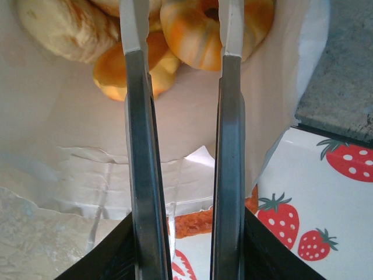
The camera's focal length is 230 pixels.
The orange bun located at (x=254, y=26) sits 15.0 centimeters from the gripper's fingertips.
